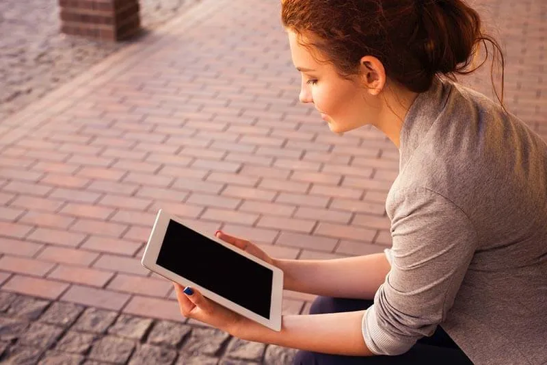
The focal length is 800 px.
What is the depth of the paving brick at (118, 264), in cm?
361.9
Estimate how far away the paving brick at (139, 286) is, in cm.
345.9
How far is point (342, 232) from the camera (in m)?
3.900
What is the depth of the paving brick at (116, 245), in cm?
377.7
